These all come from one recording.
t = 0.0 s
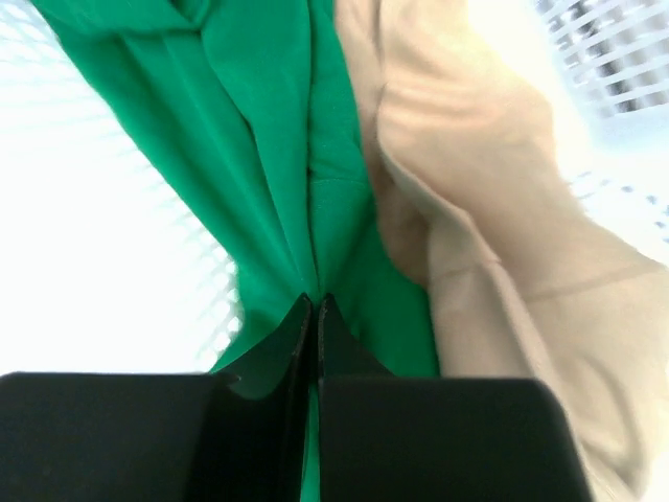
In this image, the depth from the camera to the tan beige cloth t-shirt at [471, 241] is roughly 16 cm.
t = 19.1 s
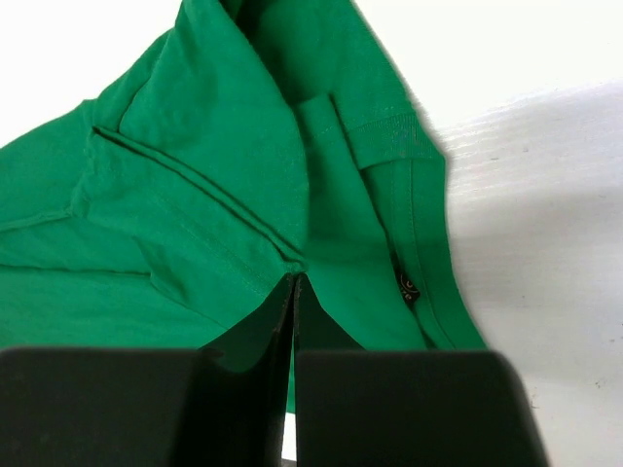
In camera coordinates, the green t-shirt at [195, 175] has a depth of 22 cm.
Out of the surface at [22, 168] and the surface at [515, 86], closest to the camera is the surface at [515, 86].
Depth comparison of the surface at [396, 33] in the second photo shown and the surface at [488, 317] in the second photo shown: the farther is the surface at [488, 317] in the second photo shown.
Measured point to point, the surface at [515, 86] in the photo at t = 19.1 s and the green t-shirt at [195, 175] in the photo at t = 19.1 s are 17 cm apart.
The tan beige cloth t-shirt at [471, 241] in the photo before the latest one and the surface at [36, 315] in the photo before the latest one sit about 22 cm from each other.
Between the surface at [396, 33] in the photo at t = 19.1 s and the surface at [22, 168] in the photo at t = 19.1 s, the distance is 29 cm.
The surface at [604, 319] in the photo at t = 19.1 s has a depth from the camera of 17 cm.
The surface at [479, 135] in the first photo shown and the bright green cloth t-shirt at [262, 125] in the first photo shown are 10 cm apart.
